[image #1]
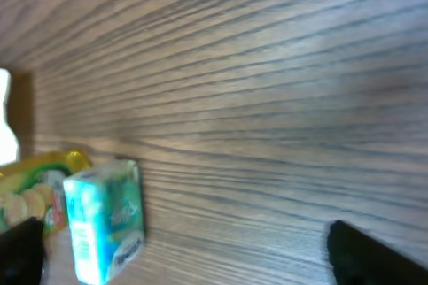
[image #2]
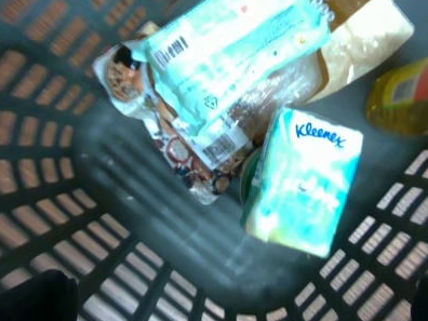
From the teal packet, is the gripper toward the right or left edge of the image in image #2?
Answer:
left
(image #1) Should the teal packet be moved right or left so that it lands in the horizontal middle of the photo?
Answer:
right
